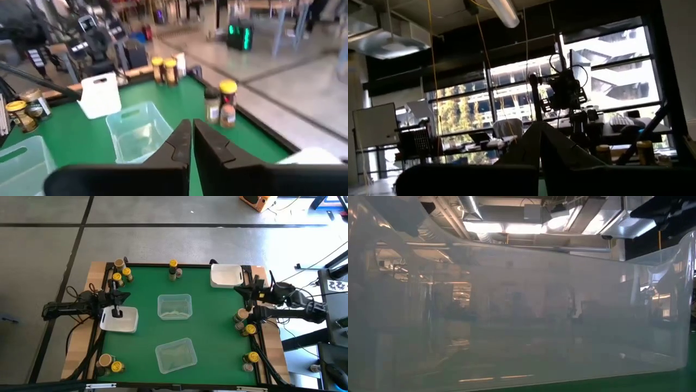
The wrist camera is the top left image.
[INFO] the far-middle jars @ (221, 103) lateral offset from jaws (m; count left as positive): -0.128
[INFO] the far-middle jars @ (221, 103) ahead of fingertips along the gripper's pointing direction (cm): 38.0
